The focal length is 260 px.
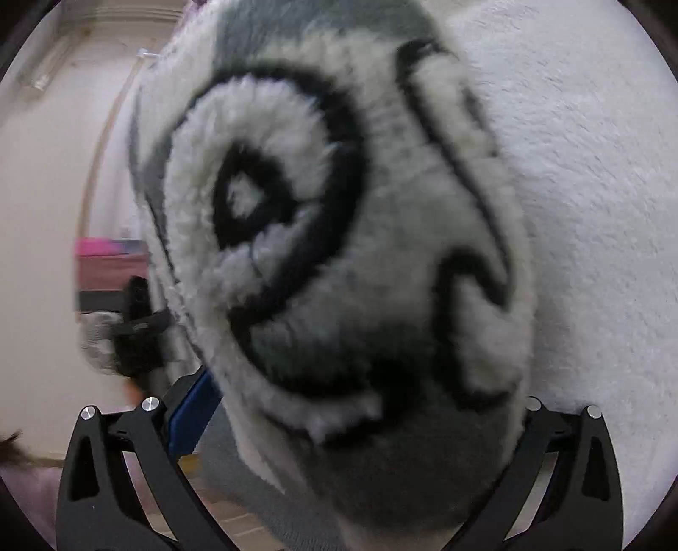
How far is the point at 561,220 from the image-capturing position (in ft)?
0.182

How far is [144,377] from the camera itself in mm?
250

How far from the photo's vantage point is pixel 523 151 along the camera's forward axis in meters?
0.059

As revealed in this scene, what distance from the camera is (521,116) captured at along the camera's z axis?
2.23 inches

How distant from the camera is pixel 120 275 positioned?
3.188 feet

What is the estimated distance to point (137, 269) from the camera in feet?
3.441

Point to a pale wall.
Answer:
[51, 169]

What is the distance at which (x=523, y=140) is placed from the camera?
0.058 metres
